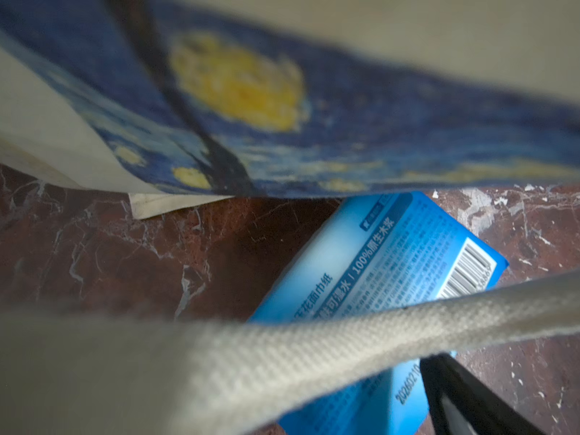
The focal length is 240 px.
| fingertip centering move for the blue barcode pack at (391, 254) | right: 4.7 centimeters; up: 1.6 centimeters |
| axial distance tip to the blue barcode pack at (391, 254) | 4.0 centimeters |
